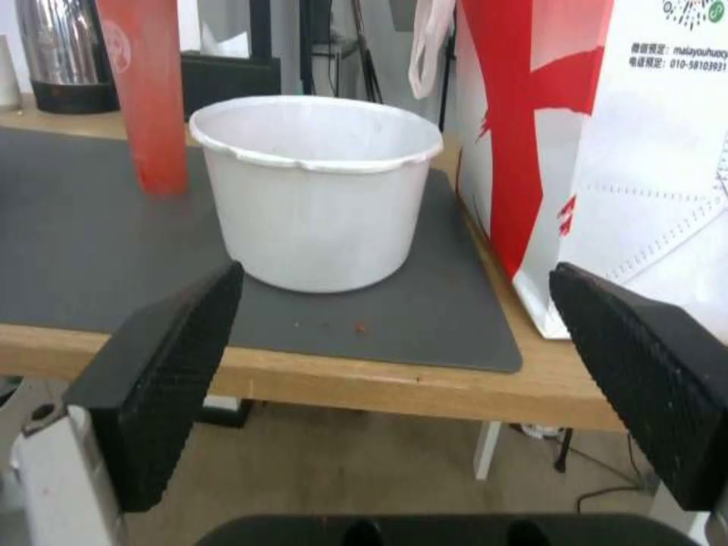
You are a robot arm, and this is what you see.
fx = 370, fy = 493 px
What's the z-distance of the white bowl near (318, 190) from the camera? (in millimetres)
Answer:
Looks like 262 millimetres.
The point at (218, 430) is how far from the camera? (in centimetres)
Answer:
It's roughly 128.3 centimetres from the lens.
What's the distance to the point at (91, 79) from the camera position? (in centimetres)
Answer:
It's 72.6 centimetres away.
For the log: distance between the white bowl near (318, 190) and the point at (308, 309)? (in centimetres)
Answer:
Estimated: 7.8 centimetres.
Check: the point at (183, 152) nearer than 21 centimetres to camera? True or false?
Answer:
False
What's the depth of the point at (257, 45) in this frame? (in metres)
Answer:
It's about 0.906 metres away.
